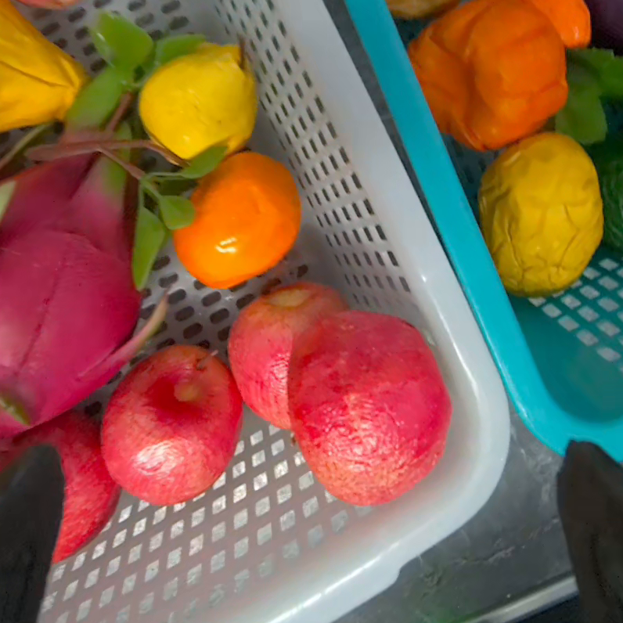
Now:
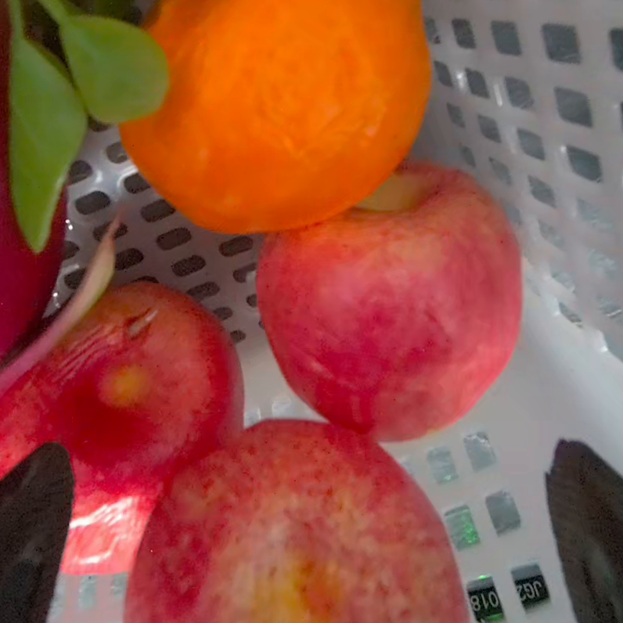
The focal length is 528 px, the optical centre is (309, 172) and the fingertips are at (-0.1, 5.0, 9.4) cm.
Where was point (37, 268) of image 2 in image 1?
[138, 298]
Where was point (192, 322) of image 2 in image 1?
[220, 366]
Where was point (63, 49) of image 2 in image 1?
[156, 209]
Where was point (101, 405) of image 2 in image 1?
[173, 397]
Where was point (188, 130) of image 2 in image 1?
[202, 235]
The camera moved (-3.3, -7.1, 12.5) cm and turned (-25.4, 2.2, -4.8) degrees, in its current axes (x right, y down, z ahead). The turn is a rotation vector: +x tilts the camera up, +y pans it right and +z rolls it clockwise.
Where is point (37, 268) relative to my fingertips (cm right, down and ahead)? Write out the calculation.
Match in image 1: (138, 298)
Lens distortion: small
Corrected for the turn = (138, 298) rotated by (25.4, -2.2, 4.8) degrees = (115, 44)
Shift in y = 44 - 268 = -224 px
Pixels from centre = 44 - 172 = -128 px
Depth = (focal length * move down - pixels from centre * move ahead) / shift = (528 * (-7.1) - (-128) * 12.5) / (-224) = (-3748.8 - (-1600)) / (-224) = -2148.8 / (-224) = 9.6 cm
Right of the camera = (x - centre x) * depth / focal length = (37 - 309) * 9.6 / 528 = -4.9 cm
Down from the camera = (y - centre y) * depth / focal length = (268 - 172) * 9.6 / 528 = 1.7 cm
From the fingertips = (right, down, depth) - fingertips = (-4.9, 1.7, 9.6) - (-0.1, 5.0, 9.4) = (-4.8, -3.3, 0.2) cm
Between the fingers? no
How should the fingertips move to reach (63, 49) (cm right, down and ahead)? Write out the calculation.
Match in image 1: (156, 209)
Lens distortion: small, but non-square pixels can throw off triangulation
Estimated depth ~ 8.1 cm
Right of the camera = (x - centre x) * depth / focal length = (63 - 309) * 8.1 / 528 = -3.8 cm
Down from the camera = (y - centre y) * depth / focal length = (49 - 172) * 8.1 / 528 = -1.9 cm
From the fingertips = (right, down, depth) - fingertips = (-3.8, -1.9, 8.1) - (-0.1, 5.0, 9.4) = (-3.7, -6.9, -1.3) cm
Between the fingers? no
